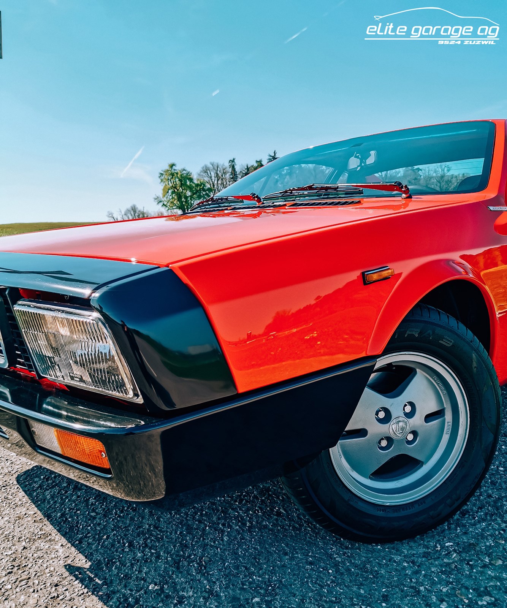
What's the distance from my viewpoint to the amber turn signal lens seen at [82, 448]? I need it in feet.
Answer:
Its depth is about 3.8 ft.
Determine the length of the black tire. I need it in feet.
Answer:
1.8 ft or so.
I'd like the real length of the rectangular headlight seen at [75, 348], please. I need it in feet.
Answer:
About 1.0 ft, I think.
